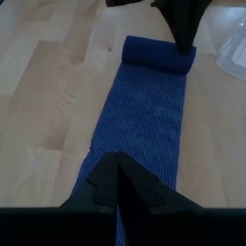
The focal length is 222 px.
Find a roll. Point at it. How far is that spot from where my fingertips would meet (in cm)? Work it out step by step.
Where the fingertips would meet: pixel (117, 162), depth ≈ 10.9 cm
Roll: pixel (178, 60), depth ≈ 31.2 cm
Forward = object depth - fingertip depth = 31.2 - 10.9 = 20.3 cm
Right of the fingertips ≈ 10.7 cm
Down from the fingertips ≈ -10.9 cm
Total distance = √(forward² + right² + down²) = √(20.3² + 10.7² + (-10.9)²) = 25.4 cm
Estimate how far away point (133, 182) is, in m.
0.073
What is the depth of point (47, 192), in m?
0.226
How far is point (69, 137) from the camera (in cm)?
26.8
